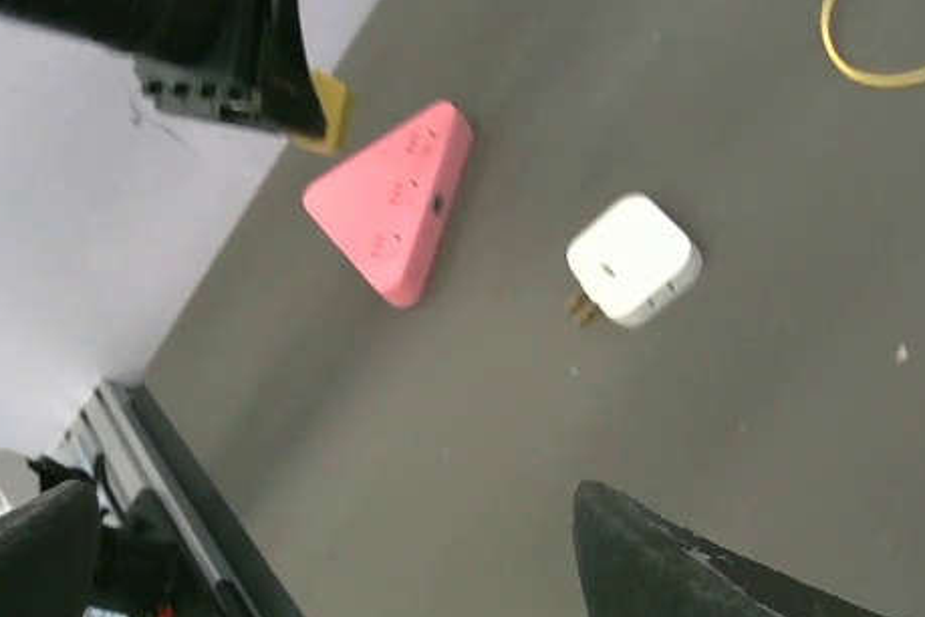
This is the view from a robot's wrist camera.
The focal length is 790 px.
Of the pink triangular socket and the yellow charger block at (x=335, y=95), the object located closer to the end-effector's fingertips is the yellow charger block.
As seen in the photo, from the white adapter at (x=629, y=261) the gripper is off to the left.
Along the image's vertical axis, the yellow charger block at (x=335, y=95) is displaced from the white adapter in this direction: up.
